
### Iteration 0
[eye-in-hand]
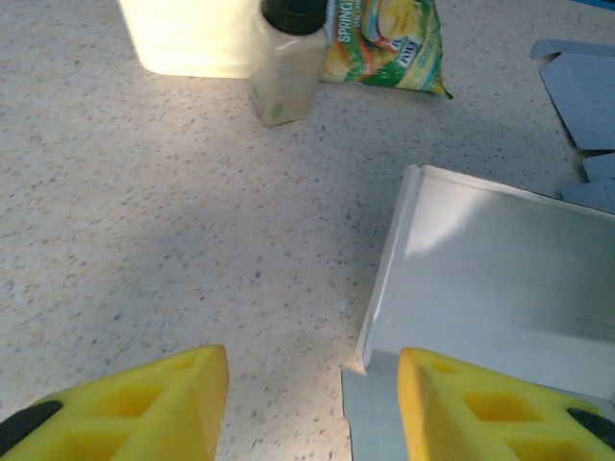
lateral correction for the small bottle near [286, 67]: Left
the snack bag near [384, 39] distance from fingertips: 32.2 centimeters

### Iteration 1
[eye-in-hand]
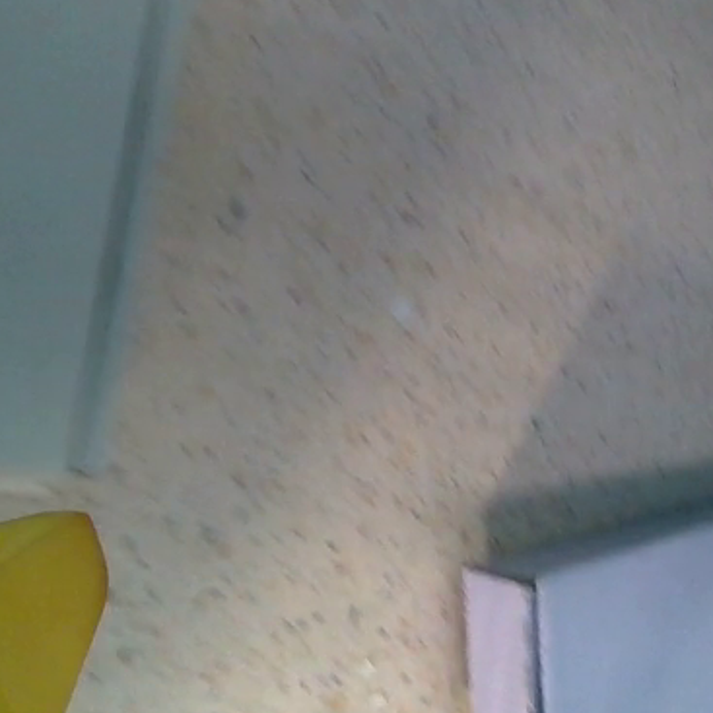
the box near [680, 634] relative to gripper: Right by 7.5 centimeters / down by 16.6 centimeters / forward by 12.0 centimeters
